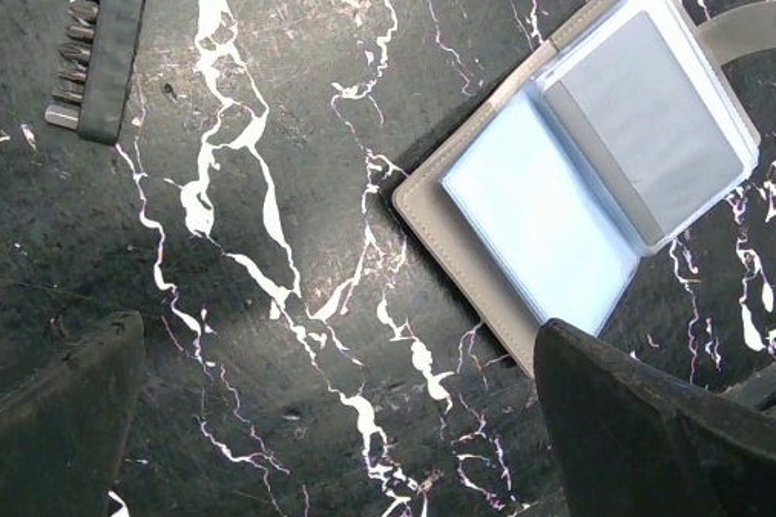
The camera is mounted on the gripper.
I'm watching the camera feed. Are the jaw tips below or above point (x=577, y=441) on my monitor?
above
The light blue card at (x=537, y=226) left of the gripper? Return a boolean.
false
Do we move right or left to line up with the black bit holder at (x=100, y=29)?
left
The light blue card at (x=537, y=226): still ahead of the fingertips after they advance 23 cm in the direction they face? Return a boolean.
false
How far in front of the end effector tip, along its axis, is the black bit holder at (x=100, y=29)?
0.120 m
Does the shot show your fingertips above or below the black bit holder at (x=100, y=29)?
below
